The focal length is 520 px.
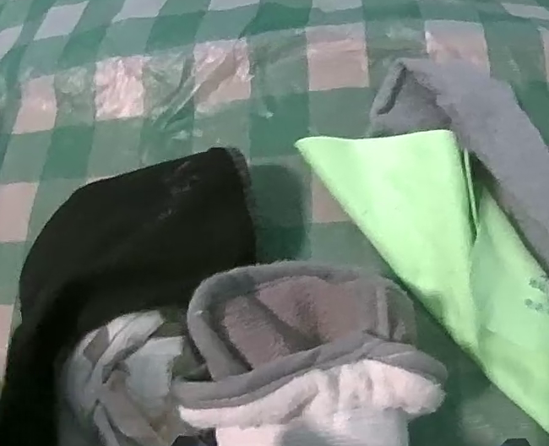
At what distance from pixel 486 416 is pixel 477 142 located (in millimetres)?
110

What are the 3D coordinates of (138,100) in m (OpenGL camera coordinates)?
(-0.075, 0.068, -0.277)

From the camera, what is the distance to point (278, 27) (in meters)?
0.268

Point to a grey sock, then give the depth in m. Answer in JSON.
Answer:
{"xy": [508, 175], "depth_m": 0.191}

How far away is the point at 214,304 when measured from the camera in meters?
0.166

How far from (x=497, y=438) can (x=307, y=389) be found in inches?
3.60

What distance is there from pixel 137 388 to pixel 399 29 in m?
0.207

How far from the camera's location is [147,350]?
180mm

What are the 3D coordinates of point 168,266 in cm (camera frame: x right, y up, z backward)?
(-3.9, -1.5, -18.8)

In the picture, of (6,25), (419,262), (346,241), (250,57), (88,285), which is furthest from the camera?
(6,25)

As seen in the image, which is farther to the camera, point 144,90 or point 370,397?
point 144,90

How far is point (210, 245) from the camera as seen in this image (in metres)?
0.197

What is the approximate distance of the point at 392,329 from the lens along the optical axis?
6.34 inches

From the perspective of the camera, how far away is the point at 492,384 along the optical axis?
0.188 meters

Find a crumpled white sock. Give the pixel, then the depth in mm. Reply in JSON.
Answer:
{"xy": [112, 378], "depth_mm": 174}

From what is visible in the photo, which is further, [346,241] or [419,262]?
[346,241]

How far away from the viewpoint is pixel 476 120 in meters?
0.198

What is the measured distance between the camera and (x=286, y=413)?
143 millimetres

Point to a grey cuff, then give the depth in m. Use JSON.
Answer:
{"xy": [323, 445], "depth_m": 0.141}

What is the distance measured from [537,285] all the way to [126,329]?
16.1 centimetres

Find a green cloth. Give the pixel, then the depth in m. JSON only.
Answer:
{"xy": [458, 275], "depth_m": 0.194}
